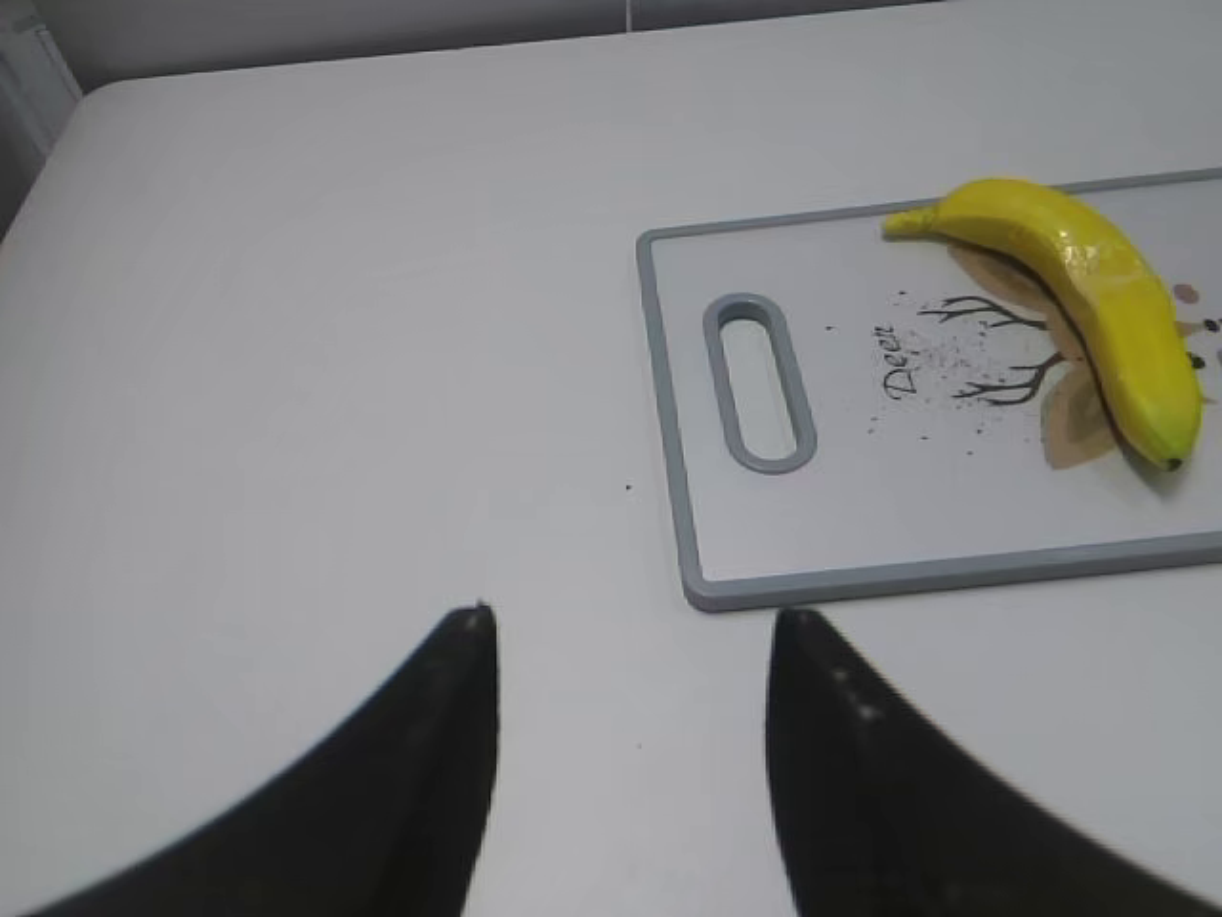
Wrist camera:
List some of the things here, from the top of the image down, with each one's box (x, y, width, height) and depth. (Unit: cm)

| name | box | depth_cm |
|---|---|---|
| white cutting board | [638, 170, 584, 441] | 40.7 |
| yellow banana | [882, 178, 321, 292] | 40.8 |

